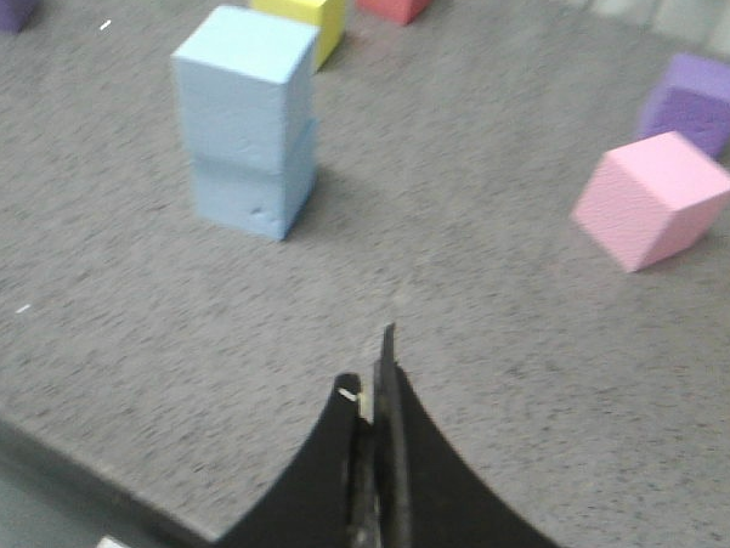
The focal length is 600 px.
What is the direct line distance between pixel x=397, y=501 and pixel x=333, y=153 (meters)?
~0.40 meters.

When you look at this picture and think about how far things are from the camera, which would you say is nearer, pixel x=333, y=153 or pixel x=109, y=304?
Pixel x=109, y=304.

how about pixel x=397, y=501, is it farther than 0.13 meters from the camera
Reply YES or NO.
NO.

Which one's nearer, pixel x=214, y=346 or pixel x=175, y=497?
Pixel x=175, y=497.

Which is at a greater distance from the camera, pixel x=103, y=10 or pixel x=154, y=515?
Pixel x=103, y=10.

